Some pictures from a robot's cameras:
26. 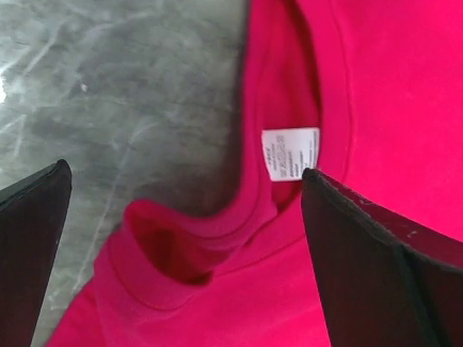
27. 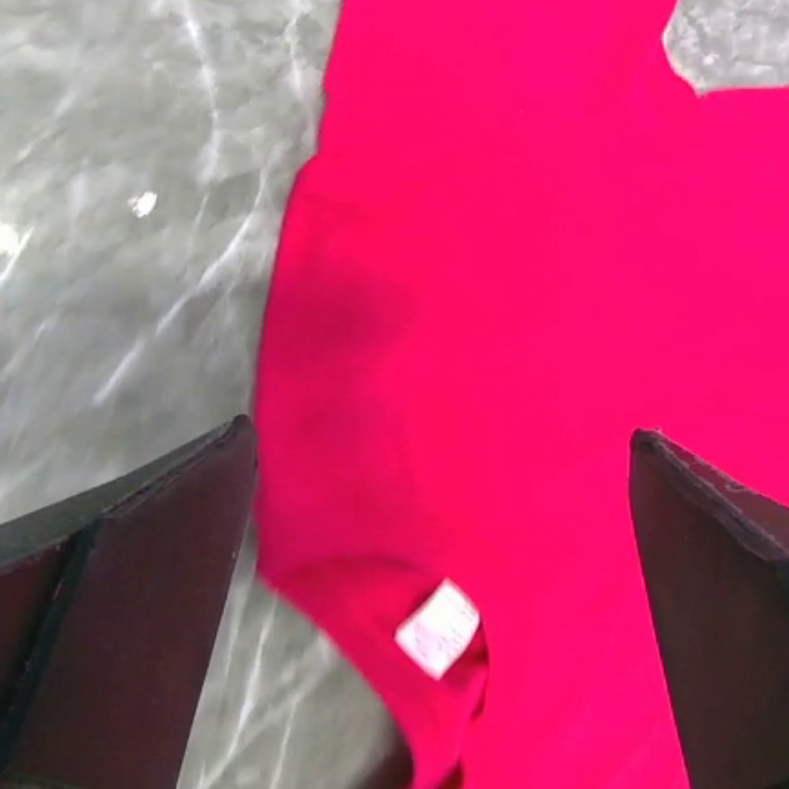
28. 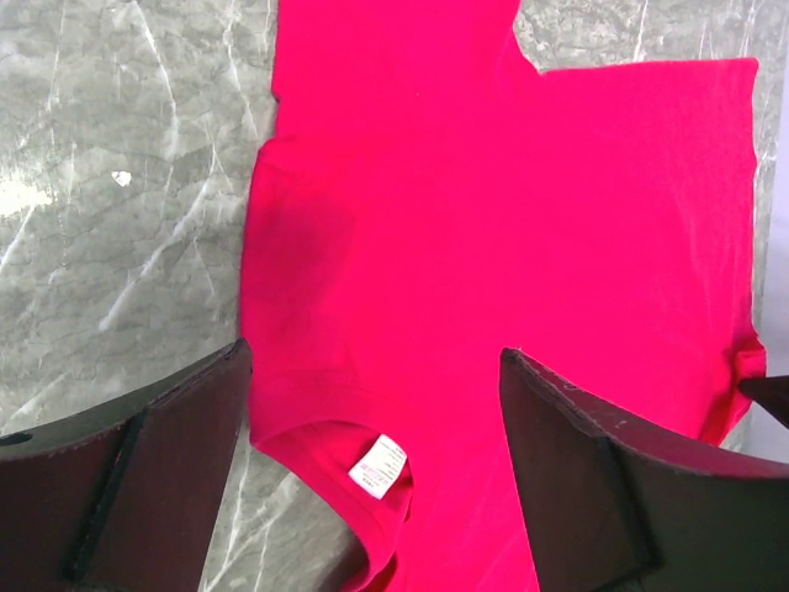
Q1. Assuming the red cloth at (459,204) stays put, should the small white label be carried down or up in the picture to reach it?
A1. up

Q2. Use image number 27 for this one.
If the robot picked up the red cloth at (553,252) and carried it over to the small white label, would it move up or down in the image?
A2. down

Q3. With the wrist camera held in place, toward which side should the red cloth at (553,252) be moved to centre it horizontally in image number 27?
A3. left

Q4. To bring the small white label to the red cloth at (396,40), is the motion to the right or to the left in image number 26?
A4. right

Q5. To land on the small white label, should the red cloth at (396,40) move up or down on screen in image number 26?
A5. down

